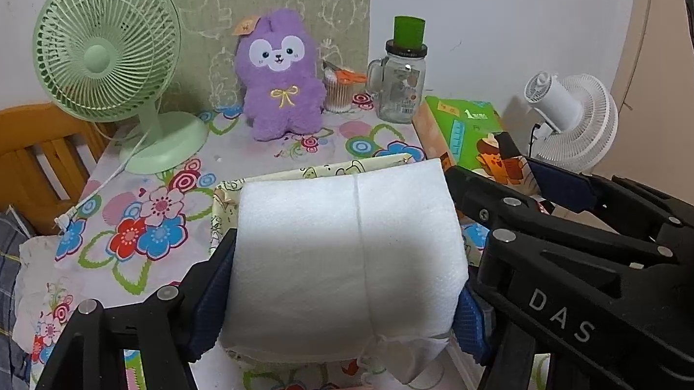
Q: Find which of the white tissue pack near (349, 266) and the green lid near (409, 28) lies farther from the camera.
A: the green lid
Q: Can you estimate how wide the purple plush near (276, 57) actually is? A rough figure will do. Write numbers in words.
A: five inches
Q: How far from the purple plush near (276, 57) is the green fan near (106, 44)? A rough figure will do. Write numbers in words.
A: ten inches
